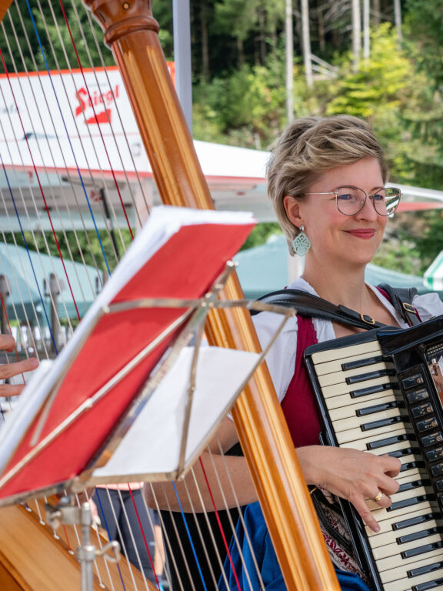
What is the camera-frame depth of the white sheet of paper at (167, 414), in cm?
414.4
